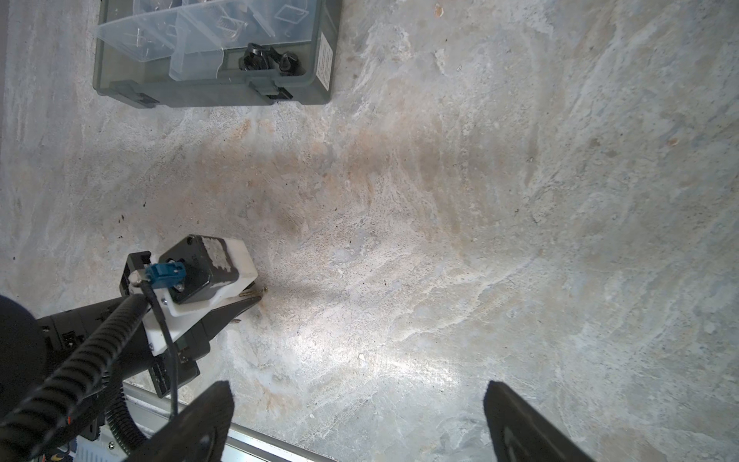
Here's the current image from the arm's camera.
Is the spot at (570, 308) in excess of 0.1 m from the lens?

Yes

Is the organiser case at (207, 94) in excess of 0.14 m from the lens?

Yes

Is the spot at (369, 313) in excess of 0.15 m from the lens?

Yes

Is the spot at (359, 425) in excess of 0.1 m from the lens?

Yes

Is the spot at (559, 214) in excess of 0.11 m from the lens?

Yes

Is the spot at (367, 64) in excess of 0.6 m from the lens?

No

